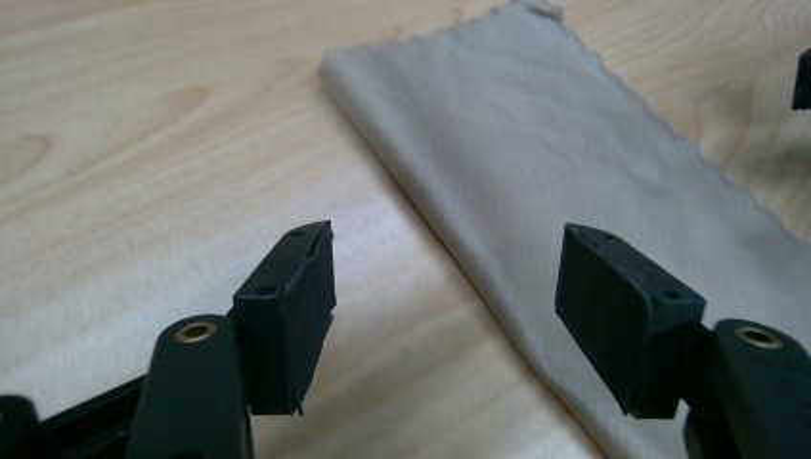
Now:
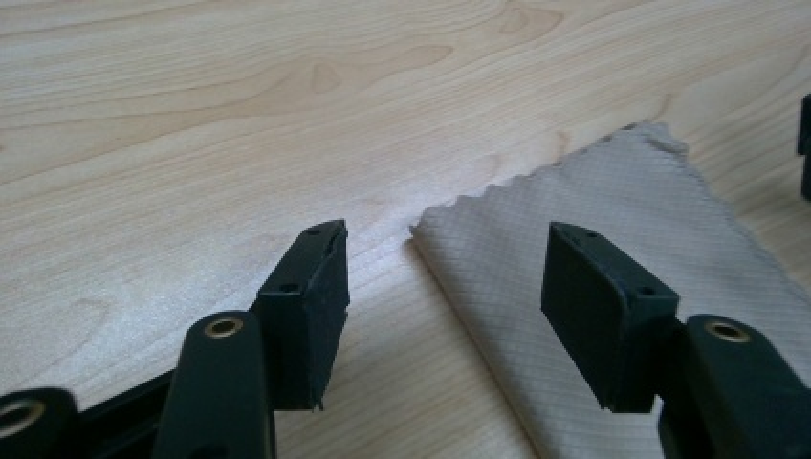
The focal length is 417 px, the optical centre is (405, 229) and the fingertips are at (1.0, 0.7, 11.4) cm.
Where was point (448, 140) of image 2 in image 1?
[353, 14]
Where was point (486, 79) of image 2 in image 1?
out of view
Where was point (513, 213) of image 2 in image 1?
[410, 61]
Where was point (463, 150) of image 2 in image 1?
[369, 23]
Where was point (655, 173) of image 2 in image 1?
[539, 35]
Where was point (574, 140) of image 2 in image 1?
[467, 14]
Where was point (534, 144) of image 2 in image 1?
[433, 17]
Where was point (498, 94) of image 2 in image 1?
out of view
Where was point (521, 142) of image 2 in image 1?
[421, 16]
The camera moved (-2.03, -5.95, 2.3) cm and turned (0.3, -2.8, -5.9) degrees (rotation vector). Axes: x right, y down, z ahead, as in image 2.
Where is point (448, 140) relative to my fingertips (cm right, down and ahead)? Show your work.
Same point in image 1: (353, 14)
Lens distortion: small
Corrected for the turn = (353, 14) rotated by (-0.3, 2.8, 5.9) degrees = (396, 14)
Parallax in y = 14 - 140 = -126 px
Pixels from centre = 14 - 229 = -215 px
Depth = (focal length * move down - pixels from centre * move ahead) / parallax = (417 * (-5.95) - (-215) * 2.3) / (-126) = (-2481.15 - (-494.5)) / (-126) = -1986.65 / (-126) = 15.8 cm
Right of the camera = (x - centre x) * depth / focal length = (448 - 405) * 15.8 / 417 = 1.6 cm
Down from the camera = (y - centre y) * depth / focal length = (140 - 229) * 15.8 / 417 = -3.4 cm
From the fingertips = (right, down, depth) - fingertips = (1.6, -3.4, 15.8) - (1.0, 0.7, 11.4) = (0.6, -4.1, 4.4) cm
Is that point where the fingertips would close? no
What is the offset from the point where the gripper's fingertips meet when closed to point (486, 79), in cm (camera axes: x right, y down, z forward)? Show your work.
Same point in image 1: out of view, so can't triangulate
Estimated depth ≈ 17.5 cm
Right of the camera = (x - centre x) * depth / focal length = (486 - 405) * 17.5 / 417 = 3.4 cm
Down from the camera = (y - centre y) * depth / focal length = (79 - 229) * 17.5 / 417 = -6.3 cm
From the fingertips = (right, down, depth) - fingertips = (3.4, -6.3, 17.5) - (1.0, 0.7, 11.4) = (2.4, -7.0, 6.1) cm
Is that point where the fingertips would close? no
